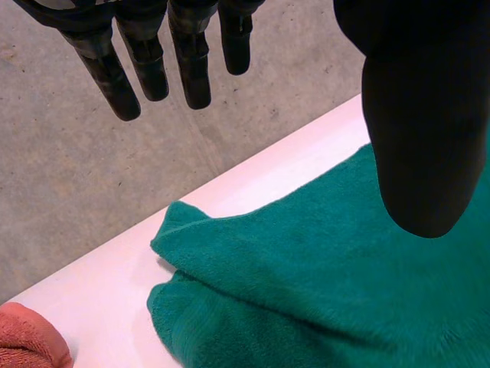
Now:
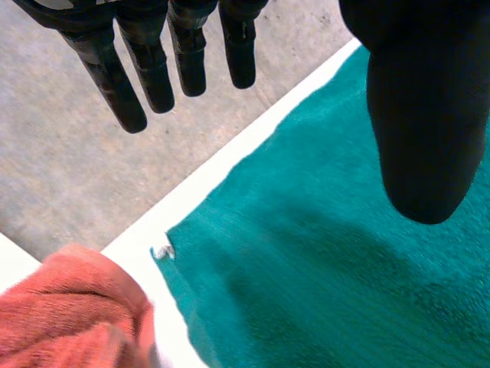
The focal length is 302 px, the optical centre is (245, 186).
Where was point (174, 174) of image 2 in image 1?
[119, 222]
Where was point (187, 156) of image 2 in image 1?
[134, 208]
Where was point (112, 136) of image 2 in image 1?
[66, 180]
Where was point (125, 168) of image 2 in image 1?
[72, 210]
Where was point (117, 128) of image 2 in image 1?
[73, 173]
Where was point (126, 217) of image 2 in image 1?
[63, 256]
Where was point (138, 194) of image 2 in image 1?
[80, 236]
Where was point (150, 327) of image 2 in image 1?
out of view
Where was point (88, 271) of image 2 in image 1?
[23, 328]
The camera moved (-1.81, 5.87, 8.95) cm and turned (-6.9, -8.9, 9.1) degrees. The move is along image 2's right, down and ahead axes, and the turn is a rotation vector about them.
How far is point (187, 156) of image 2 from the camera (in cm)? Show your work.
In image 1: (134, 208)
Lens distortion: small
Without the rotation = (134, 208) rotated by (6.9, 8.9, -9.1) degrees = (187, 184)
Parallax in y = 184 - 156 = 28 px
Pixels from centre = 184 - 186 = -2 px
Depth = (focal length * move down - pixels from centre * move ahead) / parallax = (302 * 5.87 - (-2) * 8.95) / 28 = (1772.74 - (-17.9)) / 28 = 1790.64 / 28 = 64.0 cm
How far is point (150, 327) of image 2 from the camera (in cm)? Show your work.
In image 1: out of view, so can't triangulate
Depth: about 25.8 cm
